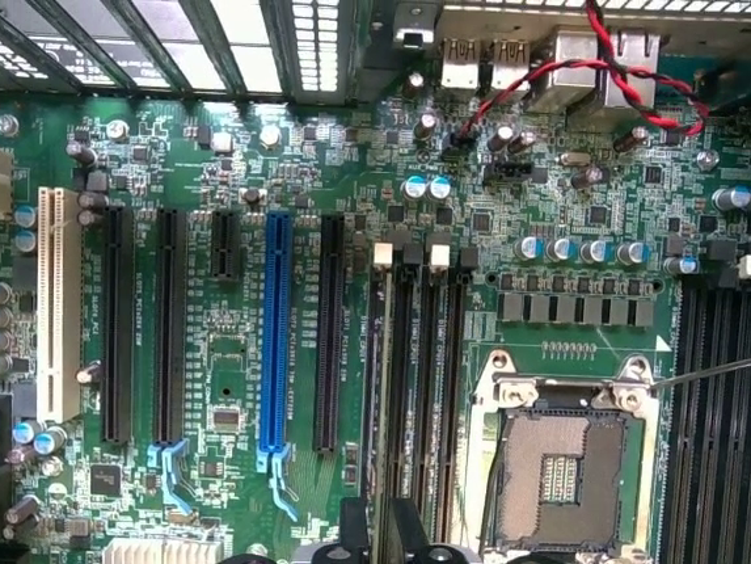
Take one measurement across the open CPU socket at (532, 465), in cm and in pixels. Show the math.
Actual size ≈ 8.0 cm
Opposite edges: (460, 461), (654, 472)
Size in pixels = √((654 - 460)² + (472 - 461)²) = 194 px
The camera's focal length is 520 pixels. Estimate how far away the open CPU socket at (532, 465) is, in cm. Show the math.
Distance = focal length × actual size / size in pixels = 520 × 8.0 / 194 = 21.4 cm
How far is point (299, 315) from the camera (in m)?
0.20
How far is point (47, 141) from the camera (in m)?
0.20
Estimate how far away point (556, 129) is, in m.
0.20
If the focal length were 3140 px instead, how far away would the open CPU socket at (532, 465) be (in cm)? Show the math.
Distance = focal length × actual size / size in pixels = 3140 × 8.0 / 194 = 129.5 cm
